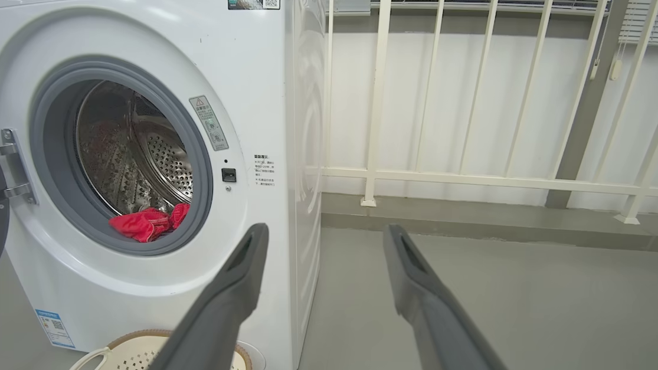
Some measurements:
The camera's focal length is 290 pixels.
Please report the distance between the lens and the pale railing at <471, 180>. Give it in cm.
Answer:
125.2
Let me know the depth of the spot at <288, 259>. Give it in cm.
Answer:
46.3
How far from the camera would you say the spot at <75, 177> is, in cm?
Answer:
52.1
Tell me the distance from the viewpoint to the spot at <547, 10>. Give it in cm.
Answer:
106.9
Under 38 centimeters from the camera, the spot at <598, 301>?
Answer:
No
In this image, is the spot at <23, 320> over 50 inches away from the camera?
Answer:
No
